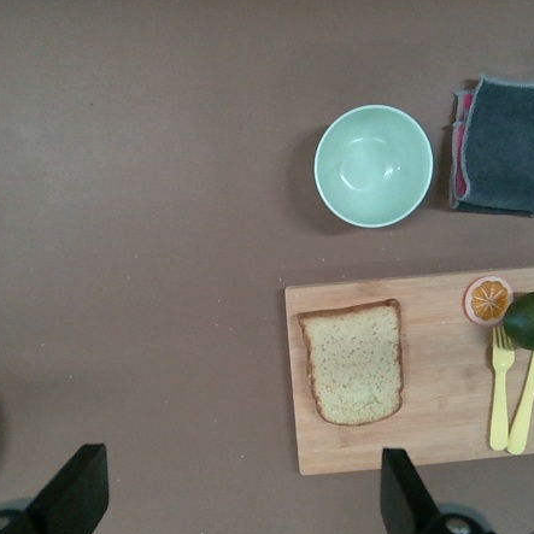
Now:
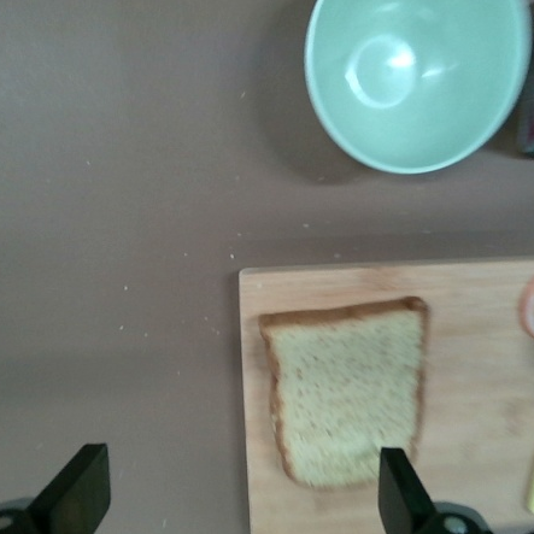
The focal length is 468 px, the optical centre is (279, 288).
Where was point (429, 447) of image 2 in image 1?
[412, 400]
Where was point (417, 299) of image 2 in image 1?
[393, 300]
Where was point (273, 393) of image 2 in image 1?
[307, 361]
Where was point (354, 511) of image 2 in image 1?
[366, 446]
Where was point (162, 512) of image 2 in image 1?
[241, 447]
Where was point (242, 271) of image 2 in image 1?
[287, 288]
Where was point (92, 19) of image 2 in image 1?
[201, 156]
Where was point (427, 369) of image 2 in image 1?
[404, 345]
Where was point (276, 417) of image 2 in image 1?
[310, 376]
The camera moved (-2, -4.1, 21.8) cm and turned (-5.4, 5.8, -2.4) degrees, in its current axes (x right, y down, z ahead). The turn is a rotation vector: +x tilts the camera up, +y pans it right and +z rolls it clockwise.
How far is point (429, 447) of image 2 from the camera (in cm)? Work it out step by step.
Match in image 1: (412, 400)
Lens distortion: small
Corrected for the turn = (412, 400) rotated by (5.4, -5.8, 2.4) degrees = (356, 357)
Disparity in y = 357 − 447 = -90 px
Pixels from centre = 357 − 288 = 69 px
Depth = (focal length × move down − pixels from centre × move ahead) ÷ disparity = (468 × (-4.1) − 69 × 21.8) ÷ (-90) = (-1918.8 − 1504.2) ÷ (-90) = -3423 ÷ (-90) = 38.0 cm
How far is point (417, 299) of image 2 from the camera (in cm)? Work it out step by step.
Match in image 1: (393, 300)
Lens distortion: small
Corrected for the turn = (393, 300) rotated by (5.4, -5.8, 2.4) degrees = (344, 260)
Disparity in x = 344 − 417 = -73 px
Pixels from centre = 344 − 279 = 65 px
Depth = (focal length × move right − pixels from centre × move ahead) ÷ disparity = (468 × (-2) − 65 × 21.8) ÷ (-73) = (-936 − 1417) ÷ (-73) = -2353 ÷ (-73) = 32.2 cm
